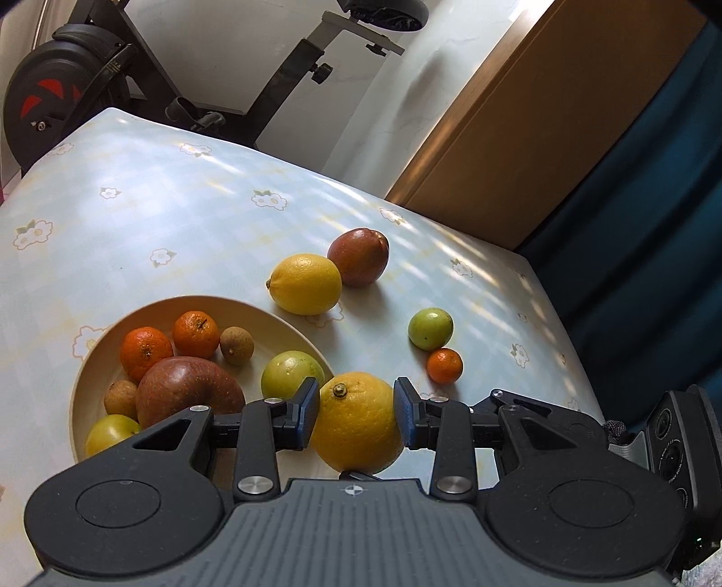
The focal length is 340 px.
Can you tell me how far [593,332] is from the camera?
1.935 feet

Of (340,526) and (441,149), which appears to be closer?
(340,526)

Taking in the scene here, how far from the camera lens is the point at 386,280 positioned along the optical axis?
1.330 feet

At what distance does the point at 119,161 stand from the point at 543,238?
31.50 inches

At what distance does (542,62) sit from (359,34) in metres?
0.42

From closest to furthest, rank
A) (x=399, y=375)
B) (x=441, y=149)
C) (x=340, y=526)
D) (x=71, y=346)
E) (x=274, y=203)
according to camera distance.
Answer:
(x=340, y=526) → (x=71, y=346) → (x=399, y=375) → (x=274, y=203) → (x=441, y=149)

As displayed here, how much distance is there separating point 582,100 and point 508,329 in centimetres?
43.7

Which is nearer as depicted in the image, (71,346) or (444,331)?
(71,346)

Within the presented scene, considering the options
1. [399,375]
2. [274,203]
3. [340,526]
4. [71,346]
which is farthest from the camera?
[274,203]

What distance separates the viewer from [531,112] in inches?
17.66

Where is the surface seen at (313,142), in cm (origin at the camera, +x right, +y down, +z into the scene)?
(-15.6, -55.1, 106.9)

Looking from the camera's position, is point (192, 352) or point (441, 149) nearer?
point (192, 352)

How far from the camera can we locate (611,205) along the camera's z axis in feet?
1.81

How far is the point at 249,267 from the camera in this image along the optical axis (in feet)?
1.03

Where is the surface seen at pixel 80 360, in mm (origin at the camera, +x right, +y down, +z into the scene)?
(-200, 42, 180)

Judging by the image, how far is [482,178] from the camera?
1.825 ft

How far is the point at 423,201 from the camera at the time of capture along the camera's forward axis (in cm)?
59.2

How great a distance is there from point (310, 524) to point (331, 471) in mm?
192

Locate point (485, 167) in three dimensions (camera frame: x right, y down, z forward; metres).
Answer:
(0.225, -0.240, 0.539)

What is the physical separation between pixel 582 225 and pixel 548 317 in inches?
9.26

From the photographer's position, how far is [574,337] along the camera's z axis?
62.9 centimetres

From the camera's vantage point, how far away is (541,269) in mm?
709

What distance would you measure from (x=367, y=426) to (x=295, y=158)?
1.15 metres
